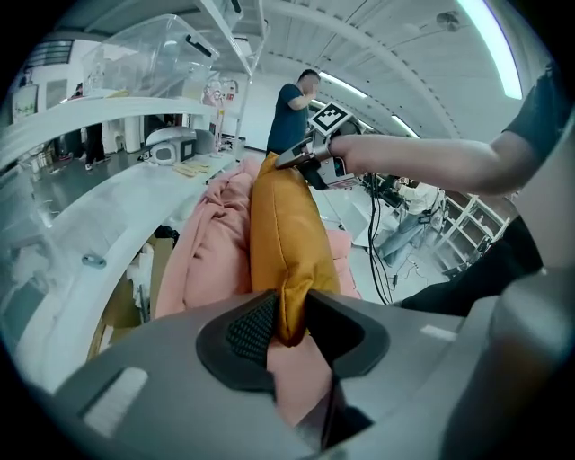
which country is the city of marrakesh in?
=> marrakesh is in morocco.
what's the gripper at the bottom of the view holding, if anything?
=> it's holding the end of a mustard-yellow, cushion-like item.
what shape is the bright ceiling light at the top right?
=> a long, slightly curved strip
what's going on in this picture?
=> two grippers are handling a cushion-like item on pink fabric in a bright white room with shelves, while a man in a dark top stands in the background.
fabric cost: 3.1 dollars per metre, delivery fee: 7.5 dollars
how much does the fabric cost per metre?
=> 3.1 dollars per metre
Need depth of the orange cushion located at 282,237 from the camera. I need it in millimetres. Digits only.
=> 135
